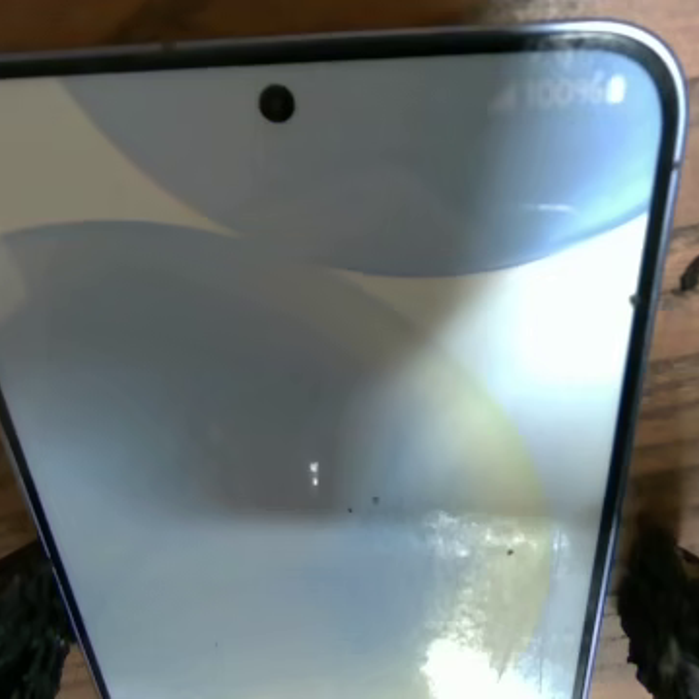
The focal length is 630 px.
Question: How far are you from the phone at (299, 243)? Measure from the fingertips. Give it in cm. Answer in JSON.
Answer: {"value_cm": 5.2}

